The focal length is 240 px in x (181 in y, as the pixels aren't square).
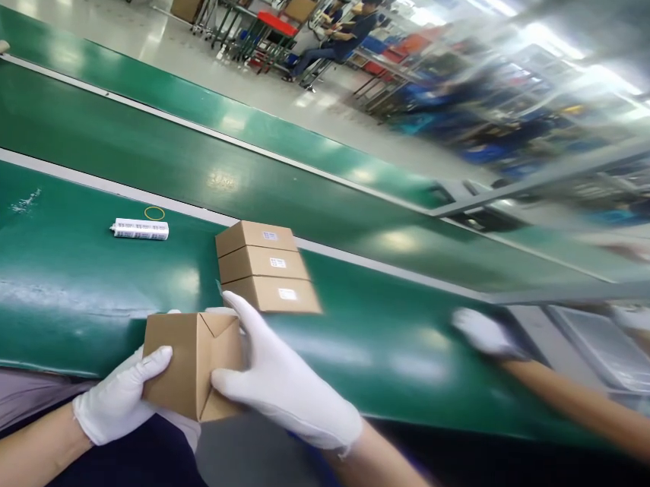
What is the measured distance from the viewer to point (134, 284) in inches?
12.40

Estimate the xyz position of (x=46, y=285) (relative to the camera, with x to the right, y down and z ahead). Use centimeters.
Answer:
(-35.7, 9.4, 20.7)

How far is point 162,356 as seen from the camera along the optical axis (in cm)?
21.6

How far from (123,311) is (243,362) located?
0.637ft

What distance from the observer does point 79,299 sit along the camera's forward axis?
9.36 inches

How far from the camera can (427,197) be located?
6.072ft

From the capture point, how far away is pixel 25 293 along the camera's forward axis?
18.4 cm

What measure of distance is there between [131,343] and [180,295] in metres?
0.126

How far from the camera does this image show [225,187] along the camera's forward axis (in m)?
0.609

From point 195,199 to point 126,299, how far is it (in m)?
0.348

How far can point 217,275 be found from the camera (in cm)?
45.6

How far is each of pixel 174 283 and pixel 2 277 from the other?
27.2 cm

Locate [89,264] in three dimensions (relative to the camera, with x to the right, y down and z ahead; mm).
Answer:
(-332, 55, 265)

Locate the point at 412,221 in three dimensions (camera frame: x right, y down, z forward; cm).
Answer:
(30.3, -12.4, 131.2)

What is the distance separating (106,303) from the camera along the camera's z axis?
0.269 m

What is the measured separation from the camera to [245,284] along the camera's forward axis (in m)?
0.400
